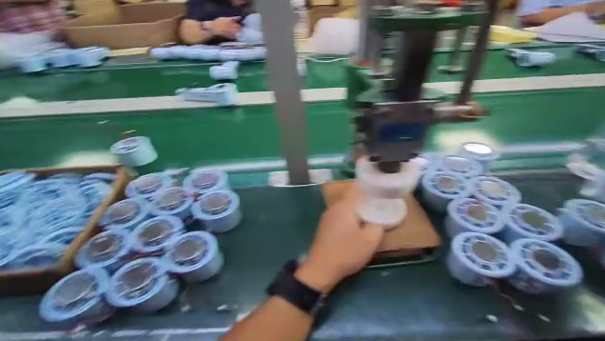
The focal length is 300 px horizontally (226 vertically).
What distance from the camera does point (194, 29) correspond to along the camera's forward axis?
1.091 m

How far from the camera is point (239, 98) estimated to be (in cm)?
72.3

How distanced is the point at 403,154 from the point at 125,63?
1.181m

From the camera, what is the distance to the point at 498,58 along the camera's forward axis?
916 mm

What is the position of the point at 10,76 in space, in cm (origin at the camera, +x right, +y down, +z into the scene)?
(-105.4, -44.6, 100.5)

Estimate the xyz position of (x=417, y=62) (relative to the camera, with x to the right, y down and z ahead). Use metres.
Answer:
(0.083, -0.102, 0.198)

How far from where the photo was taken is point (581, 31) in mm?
1027

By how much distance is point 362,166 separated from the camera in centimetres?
33.5

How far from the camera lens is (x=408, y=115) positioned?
0.781 ft

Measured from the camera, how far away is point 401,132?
261mm

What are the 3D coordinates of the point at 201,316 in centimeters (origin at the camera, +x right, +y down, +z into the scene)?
(-11.6, 21.5, 40.7)

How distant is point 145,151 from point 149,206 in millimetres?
199

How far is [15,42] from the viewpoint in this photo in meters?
1.041

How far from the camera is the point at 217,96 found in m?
0.726
